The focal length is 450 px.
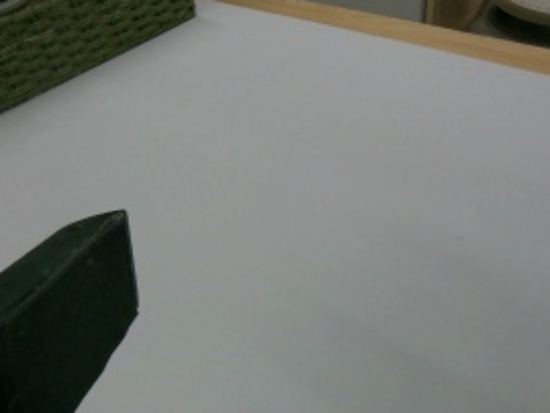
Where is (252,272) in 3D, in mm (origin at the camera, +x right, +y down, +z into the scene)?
(-12, 39, 264)

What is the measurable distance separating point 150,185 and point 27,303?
0.27 m

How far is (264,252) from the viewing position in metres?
0.27

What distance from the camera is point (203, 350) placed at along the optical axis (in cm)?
23.4

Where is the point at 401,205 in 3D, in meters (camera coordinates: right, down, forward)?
(0.084, -0.001, 0.286)

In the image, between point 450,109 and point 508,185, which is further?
point 450,109

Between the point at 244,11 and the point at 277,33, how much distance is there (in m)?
0.09

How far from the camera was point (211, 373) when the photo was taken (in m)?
0.22

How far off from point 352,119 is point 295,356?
0.21 m

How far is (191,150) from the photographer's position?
35.8cm

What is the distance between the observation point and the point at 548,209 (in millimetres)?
267

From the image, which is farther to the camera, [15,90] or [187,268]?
[15,90]

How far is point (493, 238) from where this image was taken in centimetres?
25.7

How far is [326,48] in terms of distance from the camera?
18.05 inches

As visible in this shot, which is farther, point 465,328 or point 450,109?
point 450,109

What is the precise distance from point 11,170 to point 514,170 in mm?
382

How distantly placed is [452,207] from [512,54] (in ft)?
0.82

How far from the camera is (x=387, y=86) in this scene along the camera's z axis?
0.39 meters

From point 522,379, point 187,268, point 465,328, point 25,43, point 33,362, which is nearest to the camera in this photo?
point 33,362

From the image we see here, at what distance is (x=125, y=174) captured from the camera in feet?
1.13

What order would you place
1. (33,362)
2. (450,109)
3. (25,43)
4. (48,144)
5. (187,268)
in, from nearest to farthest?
(33,362) < (187,268) < (450,109) < (48,144) < (25,43)

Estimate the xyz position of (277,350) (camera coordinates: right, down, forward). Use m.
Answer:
(0.002, 0.073, 0.228)

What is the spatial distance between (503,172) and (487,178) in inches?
0.54
